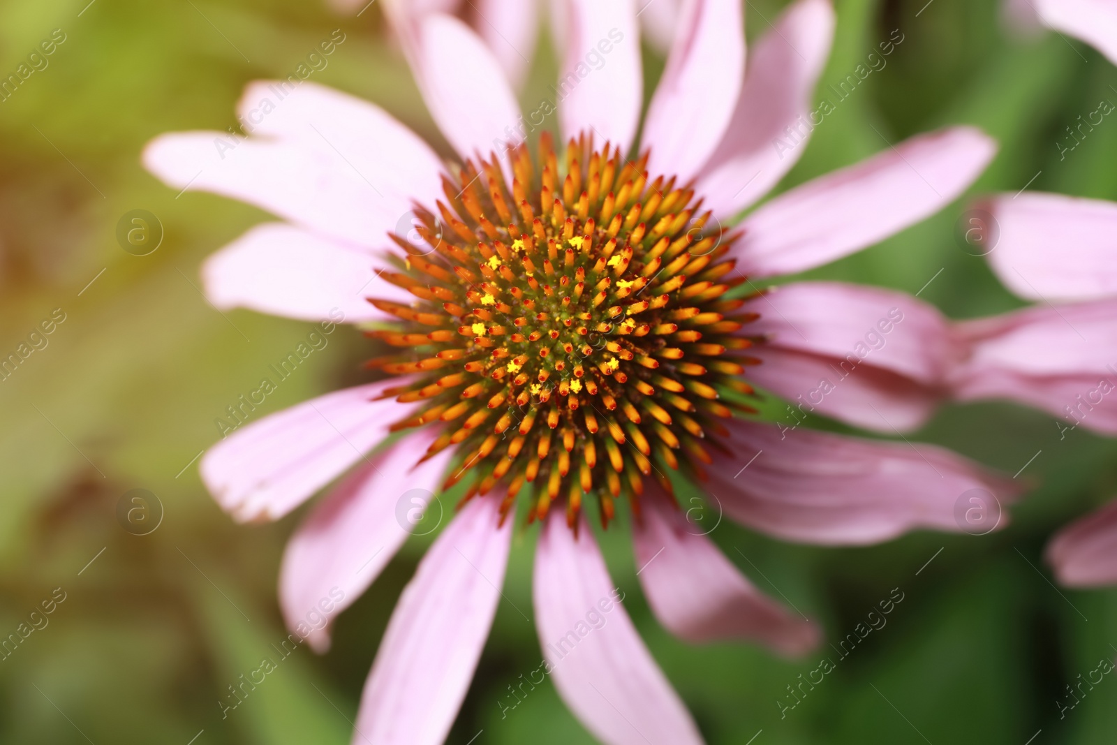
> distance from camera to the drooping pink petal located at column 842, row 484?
9 centimeters.
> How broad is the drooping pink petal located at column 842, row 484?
1 centimeter.
